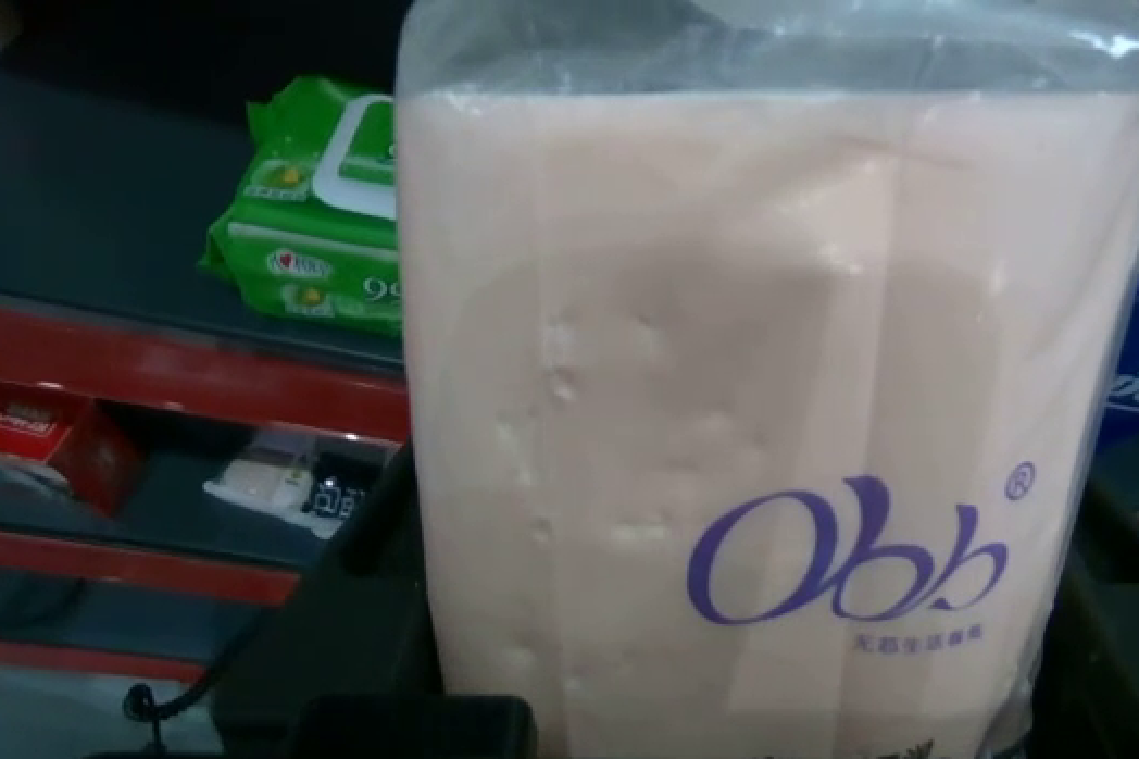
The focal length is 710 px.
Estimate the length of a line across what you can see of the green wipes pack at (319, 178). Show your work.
Physical size ≈ 11.8 cm
Opposite edges: (297, 316), (335, 82)
Size in the image = √((335 − 297)² + (316 − 82)²) = 237 px
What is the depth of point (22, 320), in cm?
33.1
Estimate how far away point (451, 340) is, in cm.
6.2
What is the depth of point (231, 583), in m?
0.701
